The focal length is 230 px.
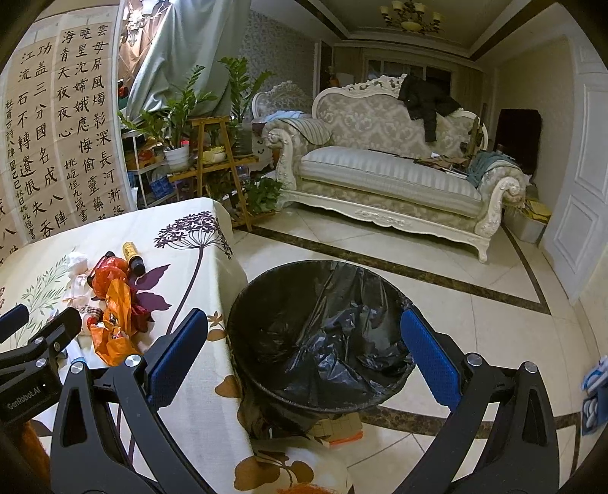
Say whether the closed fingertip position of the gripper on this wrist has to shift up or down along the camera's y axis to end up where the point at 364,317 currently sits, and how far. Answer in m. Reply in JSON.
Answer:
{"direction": "down", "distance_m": 0.084}

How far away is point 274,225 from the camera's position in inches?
64.02

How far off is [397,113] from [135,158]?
6.447ft

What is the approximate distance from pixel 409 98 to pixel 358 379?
2.08 m

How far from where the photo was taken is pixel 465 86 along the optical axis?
3292 millimetres

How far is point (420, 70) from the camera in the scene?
3741 millimetres

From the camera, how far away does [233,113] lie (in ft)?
3.98

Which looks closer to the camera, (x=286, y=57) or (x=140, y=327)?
(x=140, y=327)

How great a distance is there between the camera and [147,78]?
859 mm

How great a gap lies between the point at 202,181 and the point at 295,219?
73.7cm

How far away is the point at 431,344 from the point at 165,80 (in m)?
1.66

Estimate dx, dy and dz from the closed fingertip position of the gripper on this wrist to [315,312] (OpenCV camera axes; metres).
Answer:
(0.017, 0.084, 0.278)

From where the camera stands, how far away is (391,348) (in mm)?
311

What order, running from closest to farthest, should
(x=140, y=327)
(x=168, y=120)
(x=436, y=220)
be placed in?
(x=140, y=327) → (x=168, y=120) → (x=436, y=220)

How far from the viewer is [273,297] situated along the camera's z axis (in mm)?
401

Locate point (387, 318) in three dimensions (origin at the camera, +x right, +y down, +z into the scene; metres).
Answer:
(0.136, 0.119, 0.355)

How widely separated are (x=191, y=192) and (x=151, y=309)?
54.38 inches

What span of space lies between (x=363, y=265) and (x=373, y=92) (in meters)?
1.59

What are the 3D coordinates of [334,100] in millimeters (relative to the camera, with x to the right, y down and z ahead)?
(270, -1331, 1858)

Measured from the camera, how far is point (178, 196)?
1.44 meters

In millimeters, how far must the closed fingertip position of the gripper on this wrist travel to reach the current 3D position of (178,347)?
74

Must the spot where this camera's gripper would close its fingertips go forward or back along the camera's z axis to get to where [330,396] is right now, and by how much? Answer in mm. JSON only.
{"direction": "forward", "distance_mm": 97}

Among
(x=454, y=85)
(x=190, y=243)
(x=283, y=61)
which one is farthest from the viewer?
(x=454, y=85)

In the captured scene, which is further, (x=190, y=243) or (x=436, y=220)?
(x=436, y=220)

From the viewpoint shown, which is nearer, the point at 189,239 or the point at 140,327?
the point at 140,327

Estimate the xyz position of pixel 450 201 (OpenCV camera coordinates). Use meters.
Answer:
(0.889, -0.269, 1.214)

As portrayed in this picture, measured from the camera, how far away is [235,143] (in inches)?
49.03
